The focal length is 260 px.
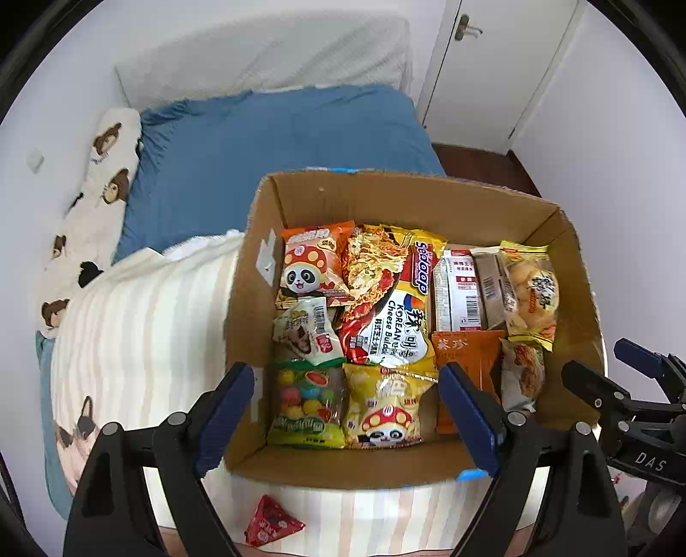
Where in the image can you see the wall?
(64, 86)

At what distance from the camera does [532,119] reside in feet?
3.948

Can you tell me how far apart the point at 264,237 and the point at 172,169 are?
892 mm

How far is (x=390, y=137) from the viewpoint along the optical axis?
0.847 metres

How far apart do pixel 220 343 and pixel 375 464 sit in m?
0.190

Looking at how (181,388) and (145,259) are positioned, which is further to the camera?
(145,259)

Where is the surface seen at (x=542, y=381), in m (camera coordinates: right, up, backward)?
(0.210, -0.098, -0.209)

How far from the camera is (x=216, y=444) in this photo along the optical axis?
0.227 feet

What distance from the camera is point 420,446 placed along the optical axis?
0.221m

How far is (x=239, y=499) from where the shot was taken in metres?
0.196

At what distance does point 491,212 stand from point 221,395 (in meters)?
0.287

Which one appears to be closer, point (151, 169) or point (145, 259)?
point (145, 259)

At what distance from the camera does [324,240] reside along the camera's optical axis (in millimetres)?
245

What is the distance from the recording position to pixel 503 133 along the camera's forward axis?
4.658 feet

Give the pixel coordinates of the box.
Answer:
(575,266)

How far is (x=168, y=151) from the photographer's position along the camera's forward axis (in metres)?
0.799

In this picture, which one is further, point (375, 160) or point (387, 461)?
point (375, 160)

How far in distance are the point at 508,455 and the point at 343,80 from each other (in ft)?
4.748

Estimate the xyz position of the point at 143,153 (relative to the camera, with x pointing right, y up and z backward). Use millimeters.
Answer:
(-865, 590, -771)
